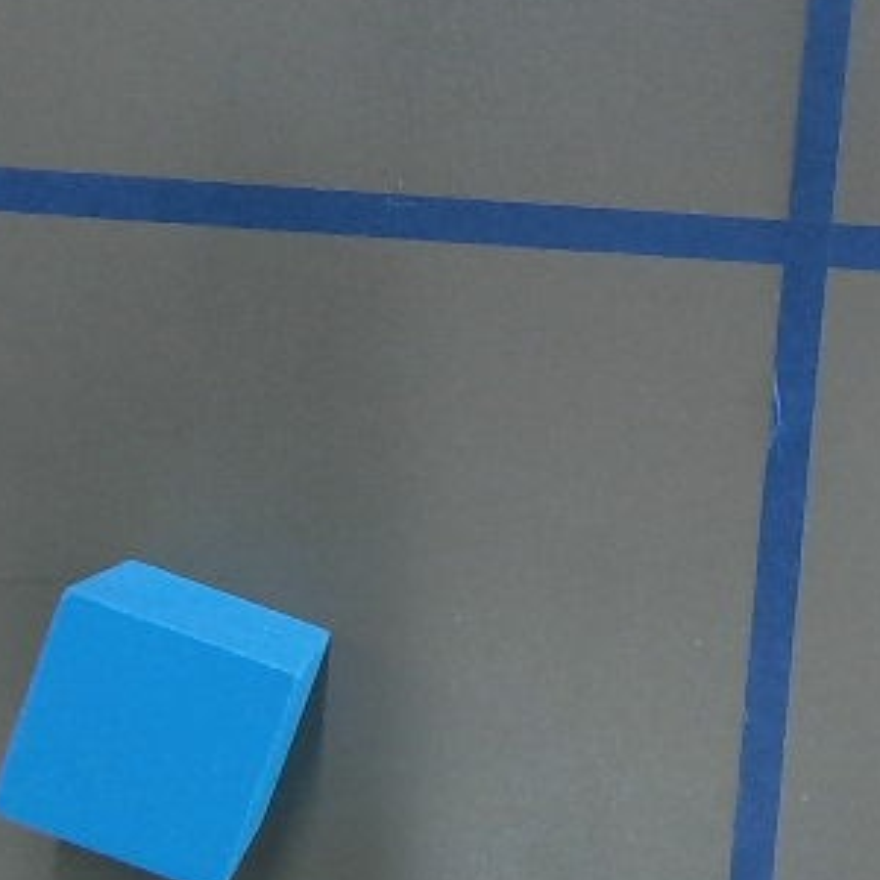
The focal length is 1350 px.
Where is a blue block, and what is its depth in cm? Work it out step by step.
Pixel: (171, 684)
Edge pixels: (35, 677), (280, 765)
Size in pixels = √((280 - 35)² + (765 - 677)²) = 260 px
Actual size ≈ 5.2 cm
Depth = focal length · actual size / size in pixels = 1350 · 5.2 / 260 = 27.0 cm
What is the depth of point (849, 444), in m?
0.316
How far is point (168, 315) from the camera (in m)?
0.318
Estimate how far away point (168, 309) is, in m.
0.317
